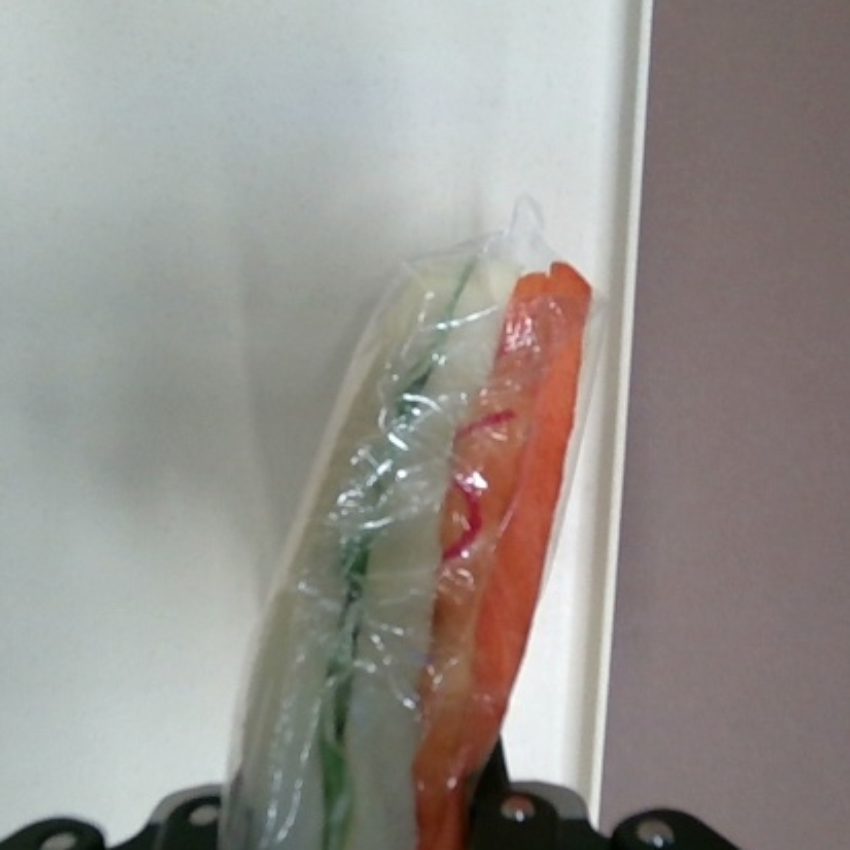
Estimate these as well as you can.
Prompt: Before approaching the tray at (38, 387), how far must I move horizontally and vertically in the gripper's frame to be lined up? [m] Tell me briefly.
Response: It's 0.112 m to the left and 0.066 m up.

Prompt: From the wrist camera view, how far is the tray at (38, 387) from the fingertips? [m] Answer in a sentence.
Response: The distance from the fingertips to the tray at (38, 387) is 0.159 m.

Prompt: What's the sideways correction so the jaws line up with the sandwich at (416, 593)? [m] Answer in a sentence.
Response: In the left-right direction, the sandwich at (416, 593) is displaced from the claw by 0.007 m to the right.

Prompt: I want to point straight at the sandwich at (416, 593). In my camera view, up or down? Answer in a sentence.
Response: For the fingers to point right at the sandwich at (416, 593), the wrist-cam view says move up.

